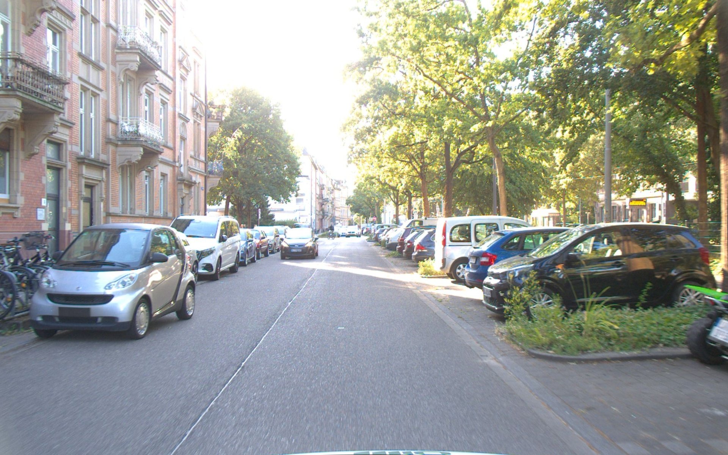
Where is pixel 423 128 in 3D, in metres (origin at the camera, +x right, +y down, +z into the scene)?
(2.26, -3.81, 25.63)

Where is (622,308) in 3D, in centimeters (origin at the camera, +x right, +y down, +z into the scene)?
(345, 110, 837)

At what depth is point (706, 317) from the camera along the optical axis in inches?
266

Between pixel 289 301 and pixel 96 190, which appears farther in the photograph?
pixel 96 190

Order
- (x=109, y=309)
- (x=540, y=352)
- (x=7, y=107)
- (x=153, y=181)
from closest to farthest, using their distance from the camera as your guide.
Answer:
(x=540, y=352) → (x=109, y=309) → (x=7, y=107) → (x=153, y=181)

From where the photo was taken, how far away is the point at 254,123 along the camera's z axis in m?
53.8

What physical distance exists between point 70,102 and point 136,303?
52.0 ft

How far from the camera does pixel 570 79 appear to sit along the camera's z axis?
56.9ft

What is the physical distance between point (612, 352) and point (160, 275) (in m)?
6.31

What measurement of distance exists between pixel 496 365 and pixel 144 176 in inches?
997

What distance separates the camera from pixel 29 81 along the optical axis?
16.9 meters

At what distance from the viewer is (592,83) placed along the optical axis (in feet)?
64.5

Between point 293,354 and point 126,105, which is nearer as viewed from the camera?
point 293,354

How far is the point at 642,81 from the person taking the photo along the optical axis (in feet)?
56.1

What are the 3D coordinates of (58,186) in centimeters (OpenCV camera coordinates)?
(-1069, -121, 2106)

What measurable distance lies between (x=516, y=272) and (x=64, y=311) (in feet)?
21.4

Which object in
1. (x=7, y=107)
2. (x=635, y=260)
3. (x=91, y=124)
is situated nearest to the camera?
(x=635, y=260)

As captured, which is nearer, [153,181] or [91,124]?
[91,124]

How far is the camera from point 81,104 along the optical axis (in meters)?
22.3

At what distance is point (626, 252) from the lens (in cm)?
968

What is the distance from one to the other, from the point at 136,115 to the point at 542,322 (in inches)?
955

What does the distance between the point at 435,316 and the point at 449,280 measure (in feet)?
23.9

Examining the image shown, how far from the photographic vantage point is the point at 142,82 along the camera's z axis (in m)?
27.8
